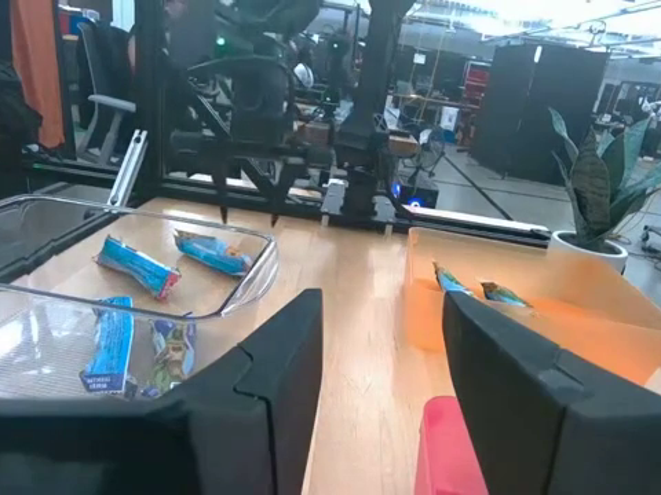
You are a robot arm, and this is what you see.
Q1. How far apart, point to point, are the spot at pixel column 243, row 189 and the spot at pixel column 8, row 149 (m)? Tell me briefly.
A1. ~0.386 metres

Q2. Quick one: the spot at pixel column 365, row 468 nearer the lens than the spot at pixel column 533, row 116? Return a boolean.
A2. true

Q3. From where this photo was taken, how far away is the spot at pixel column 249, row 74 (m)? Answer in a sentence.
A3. It's about 0.468 metres away.

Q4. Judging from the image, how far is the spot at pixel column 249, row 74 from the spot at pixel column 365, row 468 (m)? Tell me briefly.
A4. Approximately 0.386 metres.

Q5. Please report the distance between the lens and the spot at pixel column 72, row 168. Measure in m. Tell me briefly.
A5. 0.779 metres or so.

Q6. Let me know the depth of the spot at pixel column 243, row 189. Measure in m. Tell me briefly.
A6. Approximately 0.791 metres.

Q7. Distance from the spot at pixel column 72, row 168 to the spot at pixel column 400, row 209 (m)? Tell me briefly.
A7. approx 0.574 metres

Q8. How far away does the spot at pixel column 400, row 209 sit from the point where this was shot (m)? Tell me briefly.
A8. Depth: 0.781 metres.

